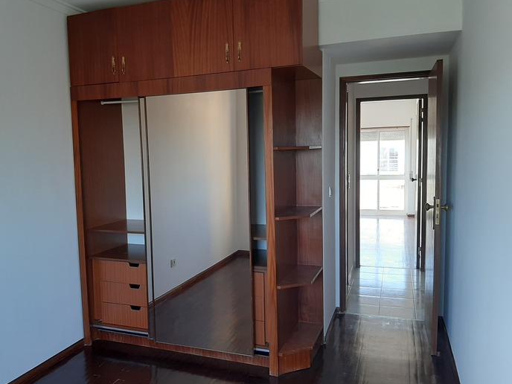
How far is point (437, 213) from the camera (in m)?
3.12
